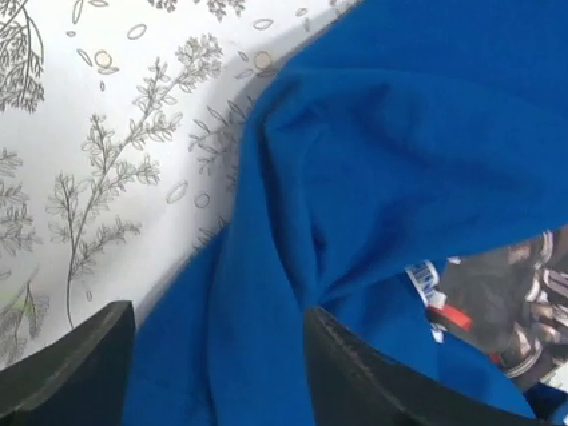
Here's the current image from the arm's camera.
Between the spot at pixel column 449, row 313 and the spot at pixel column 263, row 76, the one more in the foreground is the spot at pixel column 263, row 76.
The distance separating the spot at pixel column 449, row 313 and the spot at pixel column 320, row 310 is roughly 5.7 inches.
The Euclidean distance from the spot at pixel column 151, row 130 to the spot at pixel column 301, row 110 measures 2.3 inches.
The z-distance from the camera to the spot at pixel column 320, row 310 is 5.4 inches.
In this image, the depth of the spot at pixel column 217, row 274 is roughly 8.3 inches.
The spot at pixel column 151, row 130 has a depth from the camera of 8.1 inches.
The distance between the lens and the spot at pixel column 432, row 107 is 8.4 inches.
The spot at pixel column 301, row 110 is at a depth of 7.7 inches.
